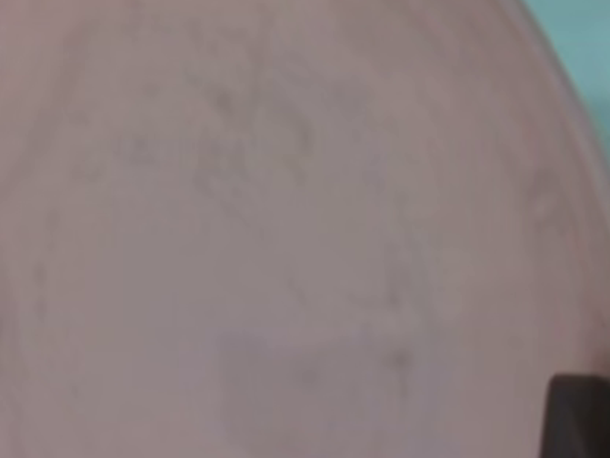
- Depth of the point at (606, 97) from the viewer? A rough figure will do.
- about 0.36 m
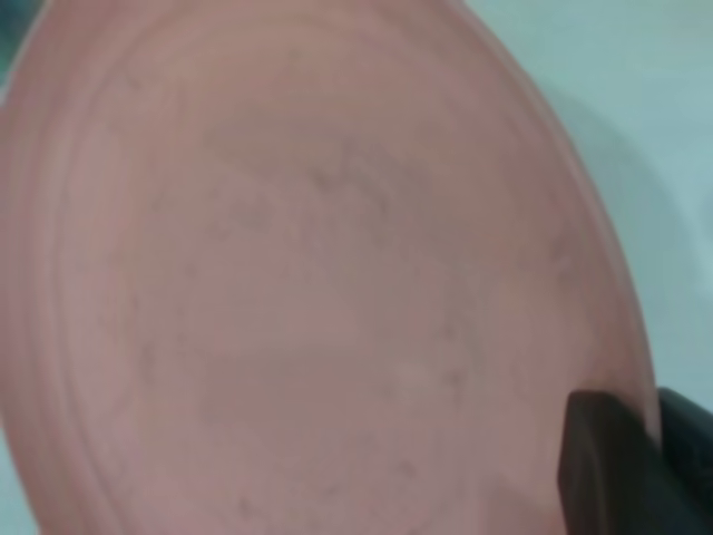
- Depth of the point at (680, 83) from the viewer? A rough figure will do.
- about 0.26 m
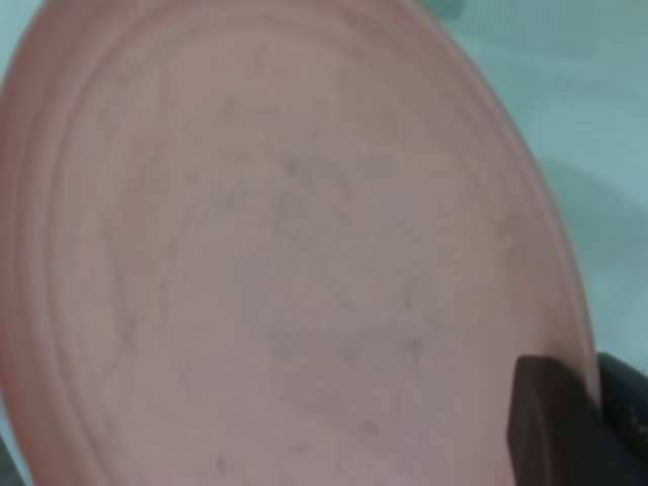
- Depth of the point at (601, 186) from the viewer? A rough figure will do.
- about 0.32 m
